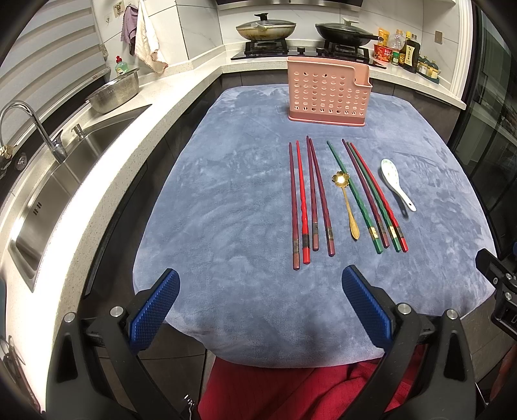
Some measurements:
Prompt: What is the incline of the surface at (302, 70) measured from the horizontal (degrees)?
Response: 90

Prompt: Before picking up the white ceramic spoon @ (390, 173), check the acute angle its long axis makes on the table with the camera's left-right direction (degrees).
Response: 83

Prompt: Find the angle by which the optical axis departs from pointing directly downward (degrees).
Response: 35

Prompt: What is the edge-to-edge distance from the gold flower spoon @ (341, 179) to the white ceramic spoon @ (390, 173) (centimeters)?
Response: 7

